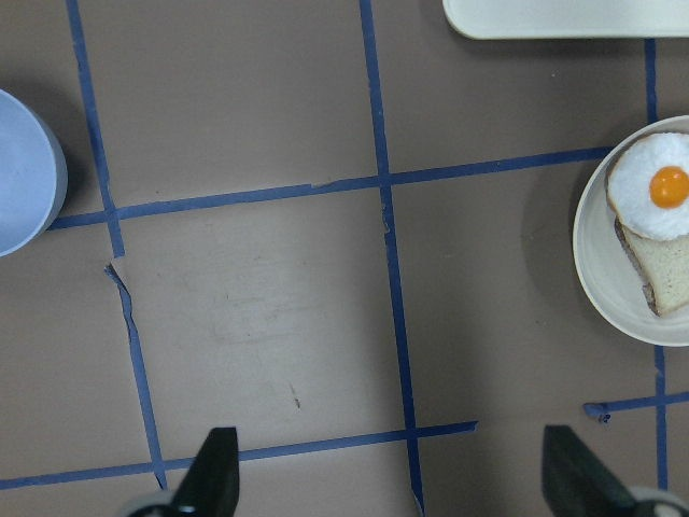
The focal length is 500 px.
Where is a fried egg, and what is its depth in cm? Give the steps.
Location: (649, 177)
Opposite edges: (648, 136), (648, 237)
Size in the image = 237 - 136 = 101 px
Physical size ≈ 8.5 cm
Depth = focal length * physical size / size in the image = 500 * 8.5 / 101 = 42.1 cm
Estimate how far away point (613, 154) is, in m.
0.412
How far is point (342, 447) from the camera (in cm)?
47.3
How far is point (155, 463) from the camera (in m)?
0.470
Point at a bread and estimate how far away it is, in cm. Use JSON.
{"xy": [661, 261], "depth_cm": 43.6}
